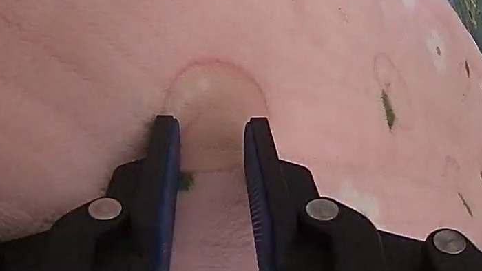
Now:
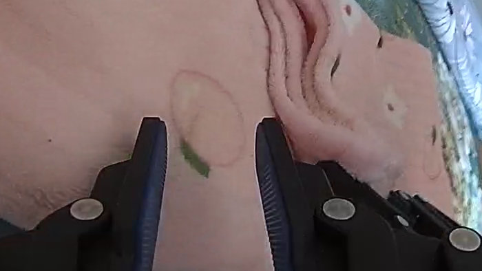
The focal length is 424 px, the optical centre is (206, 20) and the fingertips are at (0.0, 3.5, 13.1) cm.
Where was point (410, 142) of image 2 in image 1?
[466, 111]
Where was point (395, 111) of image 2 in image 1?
[450, 78]
